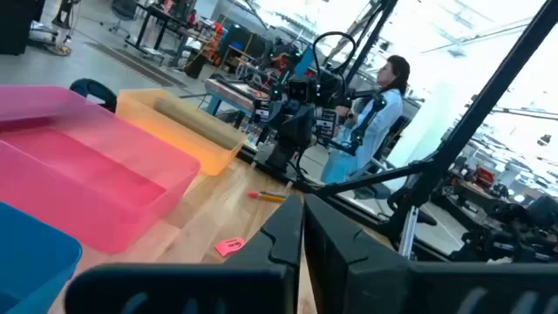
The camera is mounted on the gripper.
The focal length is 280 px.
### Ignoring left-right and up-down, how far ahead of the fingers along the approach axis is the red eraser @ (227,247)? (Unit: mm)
Estimated 235 mm.

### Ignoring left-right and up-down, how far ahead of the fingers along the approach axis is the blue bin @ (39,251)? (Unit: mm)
Estimated 78 mm.

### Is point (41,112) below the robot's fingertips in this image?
No.

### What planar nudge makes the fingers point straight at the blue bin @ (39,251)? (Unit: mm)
Just 193 mm to the left and 82 mm down.

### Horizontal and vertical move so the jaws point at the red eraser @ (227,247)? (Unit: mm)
Move the gripper 86 mm to the left and 197 mm down.

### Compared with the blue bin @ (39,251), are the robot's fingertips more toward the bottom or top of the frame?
The robot's fingertips are closer to the top edge than the blue bin @ (39,251).

